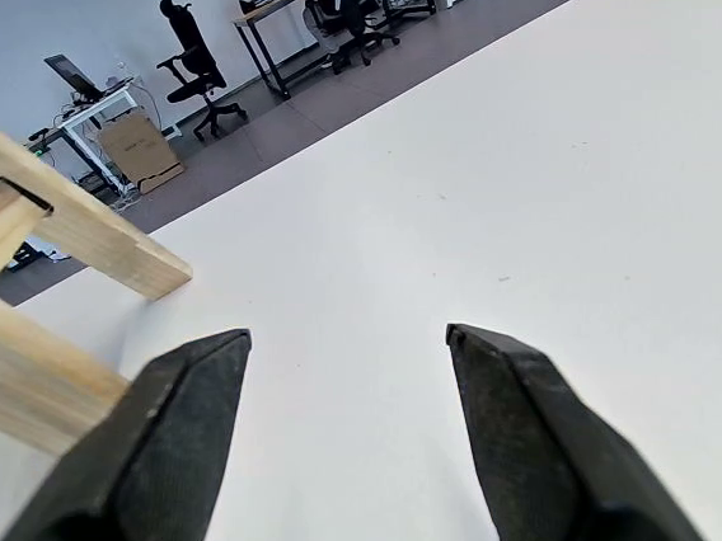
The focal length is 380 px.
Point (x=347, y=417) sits 16 cm from the camera.
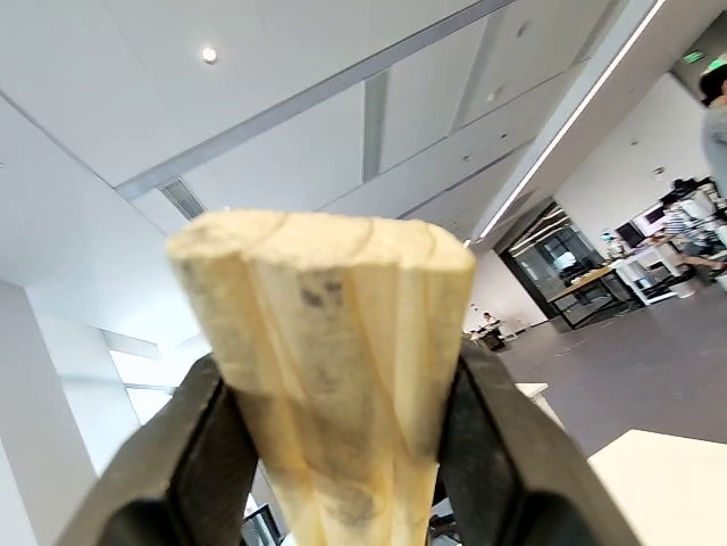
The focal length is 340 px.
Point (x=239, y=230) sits 6 cm from the camera.
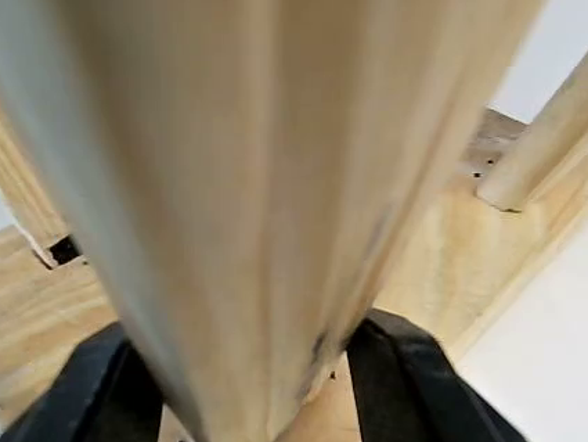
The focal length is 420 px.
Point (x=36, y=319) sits 14 cm from the camera.
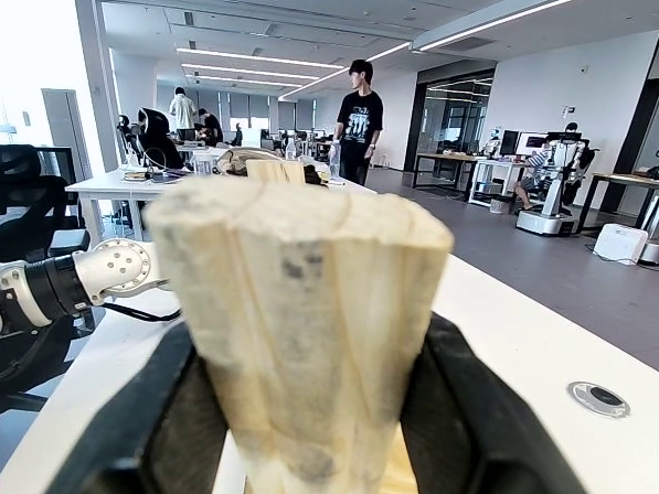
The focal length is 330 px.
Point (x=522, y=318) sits 48 cm from the camera.
